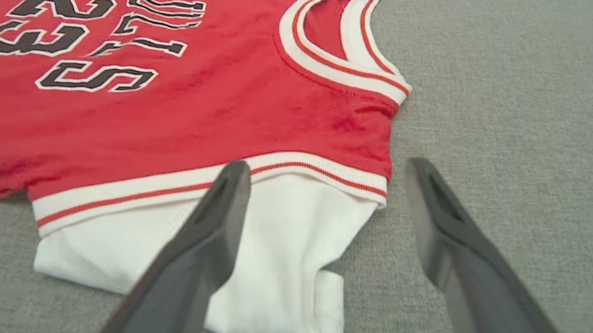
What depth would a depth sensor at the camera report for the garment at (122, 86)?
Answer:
approximately 0.228 metres
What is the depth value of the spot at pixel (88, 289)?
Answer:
approximately 0.166 metres
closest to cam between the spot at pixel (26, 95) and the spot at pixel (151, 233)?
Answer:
the spot at pixel (151, 233)
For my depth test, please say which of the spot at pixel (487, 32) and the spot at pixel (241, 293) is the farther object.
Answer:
the spot at pixel (487, 32)
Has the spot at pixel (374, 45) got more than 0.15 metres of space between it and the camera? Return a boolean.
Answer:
true
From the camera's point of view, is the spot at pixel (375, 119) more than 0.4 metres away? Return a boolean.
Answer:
false
